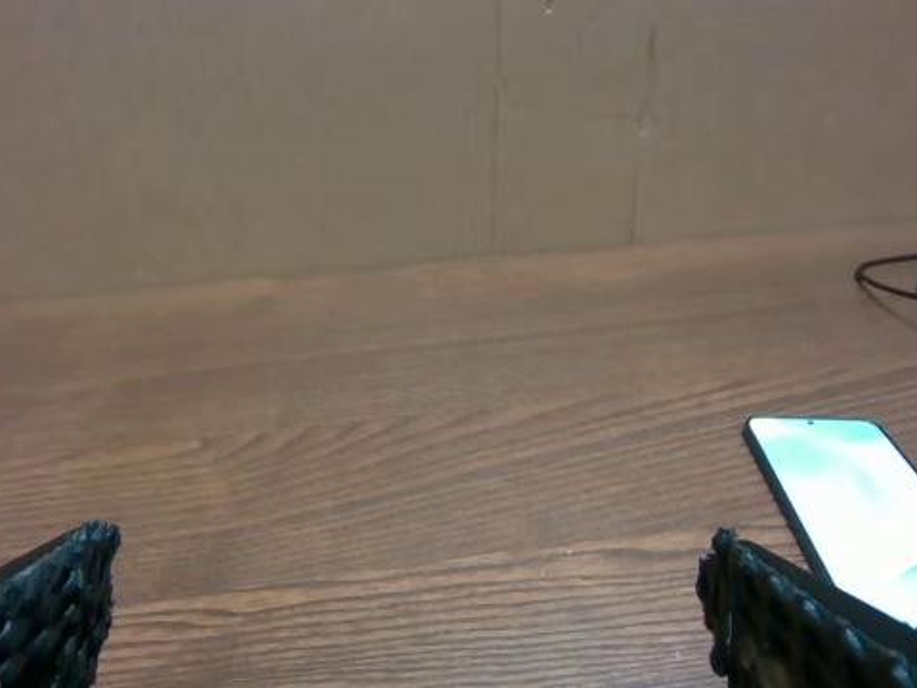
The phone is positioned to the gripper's right.
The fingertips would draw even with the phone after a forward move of 15.0 cm.
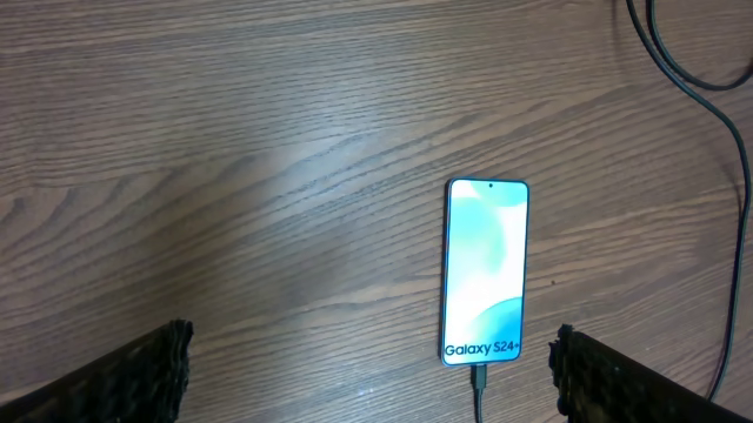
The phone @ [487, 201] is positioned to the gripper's right.
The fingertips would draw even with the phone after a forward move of 22.2 cm.
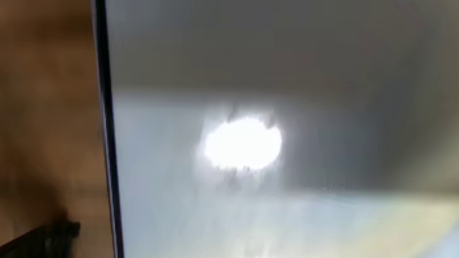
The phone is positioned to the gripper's right.
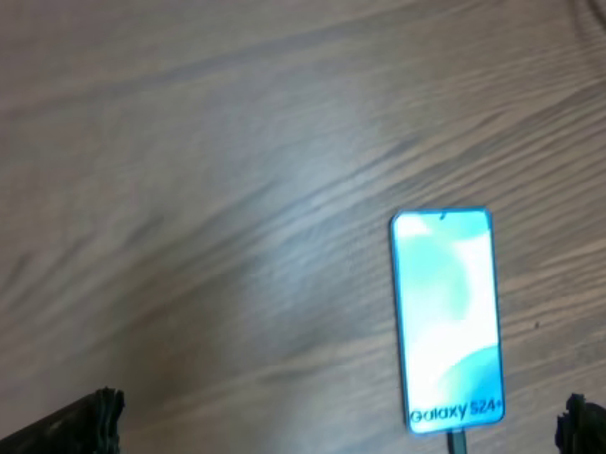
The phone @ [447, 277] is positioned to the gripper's right.
